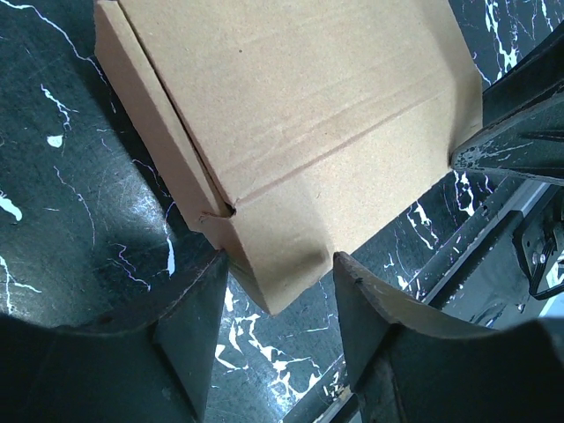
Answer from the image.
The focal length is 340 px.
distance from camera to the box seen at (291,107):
13.8 cm
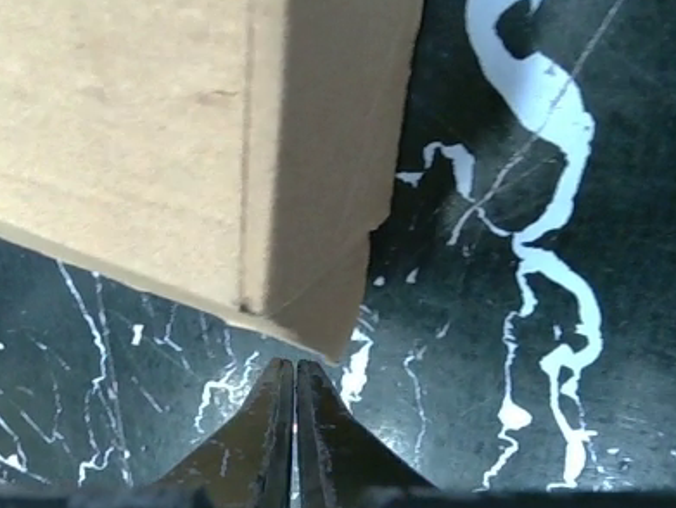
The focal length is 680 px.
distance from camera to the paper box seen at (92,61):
10.5 cm
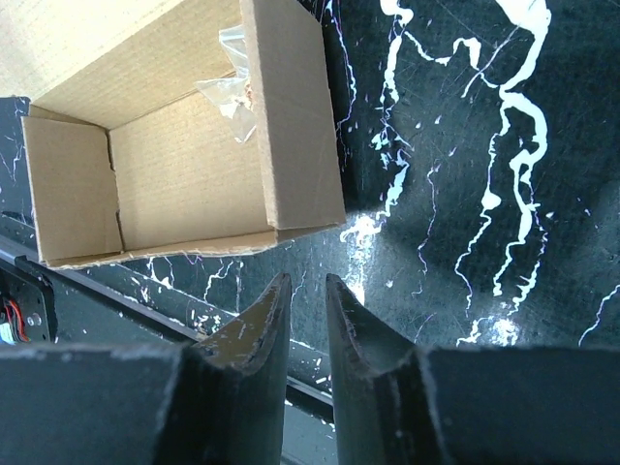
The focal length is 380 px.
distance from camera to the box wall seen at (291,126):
13.9 cm
